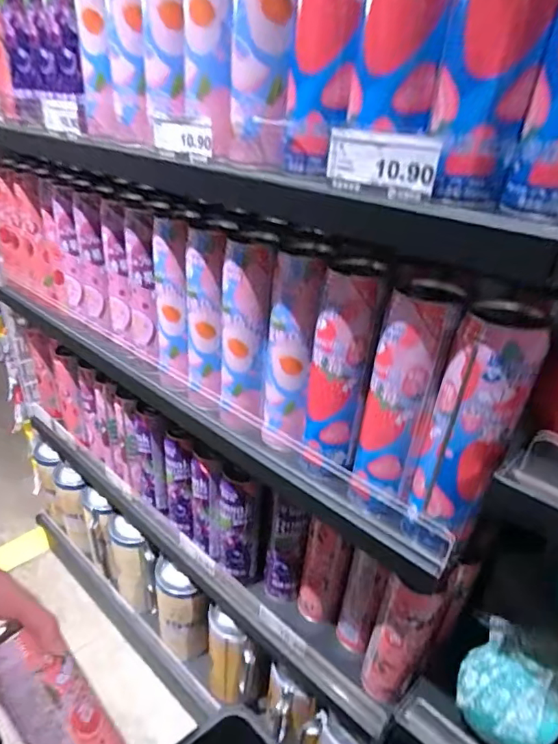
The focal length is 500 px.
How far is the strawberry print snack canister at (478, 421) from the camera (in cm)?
42.4
